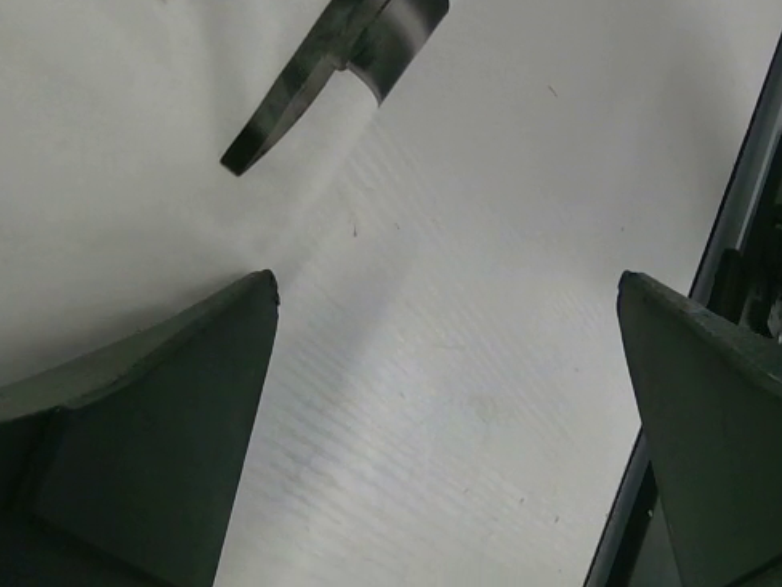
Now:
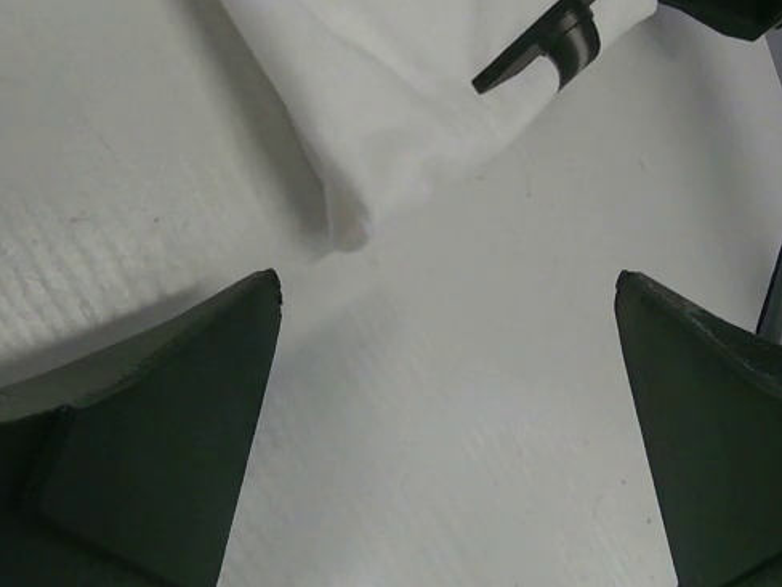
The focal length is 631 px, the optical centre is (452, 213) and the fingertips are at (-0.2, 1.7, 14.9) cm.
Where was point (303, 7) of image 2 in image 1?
out of view
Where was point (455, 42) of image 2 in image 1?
[180, 103]
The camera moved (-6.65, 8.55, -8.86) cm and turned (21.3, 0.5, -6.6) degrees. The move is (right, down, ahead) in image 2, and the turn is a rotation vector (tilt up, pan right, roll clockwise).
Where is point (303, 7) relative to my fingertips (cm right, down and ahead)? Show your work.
Same point in image 1: out of view, so can't triangulate
Estimated depth ≈ 17.6 cm
Right of the camera = (x - centre x) · depth / focal length = (303 - 452) · 17.6 / 631 = -4.2 cm
Down from the camera = (y - centre y) · depth / focal length = (7 - 213) · 17.6 / 631 = -5.7 cm
From the fingertips = (right, down, depth) - fingertips = (-4.2, -5.7, 17.6) - (-0.2, 1.7, 14.9) = (-4.0, -7.4, 2.7) cm
Between the fingers? no
